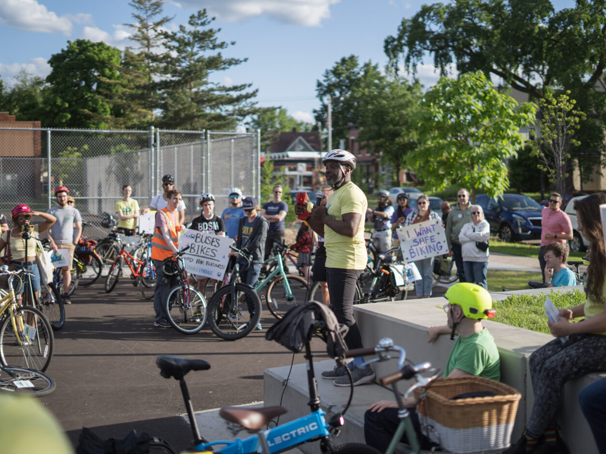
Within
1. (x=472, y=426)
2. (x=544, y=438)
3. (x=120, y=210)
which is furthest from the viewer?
(x=120, y=210)

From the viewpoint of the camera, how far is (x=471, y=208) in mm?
10137

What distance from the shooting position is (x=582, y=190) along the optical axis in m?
43.2

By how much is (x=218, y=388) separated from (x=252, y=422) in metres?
3.85

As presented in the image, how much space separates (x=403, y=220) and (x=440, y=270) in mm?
1510

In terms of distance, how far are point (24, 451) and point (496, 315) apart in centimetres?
523

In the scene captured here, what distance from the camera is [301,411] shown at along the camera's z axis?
16.0 ft

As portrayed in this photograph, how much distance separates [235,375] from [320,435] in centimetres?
360

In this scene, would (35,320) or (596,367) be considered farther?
(35,320)

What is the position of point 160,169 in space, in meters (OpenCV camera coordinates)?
(-3.68, -1.49, 15.91)

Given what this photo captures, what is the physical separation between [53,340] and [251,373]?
2158 millimetres

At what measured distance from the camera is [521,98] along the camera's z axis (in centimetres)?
6687

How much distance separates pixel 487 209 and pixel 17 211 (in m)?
19.5

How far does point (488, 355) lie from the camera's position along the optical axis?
375cm

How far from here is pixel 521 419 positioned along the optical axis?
3.81 meters

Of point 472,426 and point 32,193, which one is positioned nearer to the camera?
point 472,426

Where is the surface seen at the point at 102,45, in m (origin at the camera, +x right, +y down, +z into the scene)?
(-19.73, -17.85, 60.57)

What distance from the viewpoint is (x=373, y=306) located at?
5554mm

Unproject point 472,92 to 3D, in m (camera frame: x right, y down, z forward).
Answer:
(5.84, -4.65, 20.99)

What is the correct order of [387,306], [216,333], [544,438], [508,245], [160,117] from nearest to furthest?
1. [544,438]
2. [387,306]
3. [216,333]
4. [508,245]
5. [160,117]

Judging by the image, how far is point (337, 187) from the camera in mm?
5256

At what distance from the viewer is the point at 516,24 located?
36.0 meters

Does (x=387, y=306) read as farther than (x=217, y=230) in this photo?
No
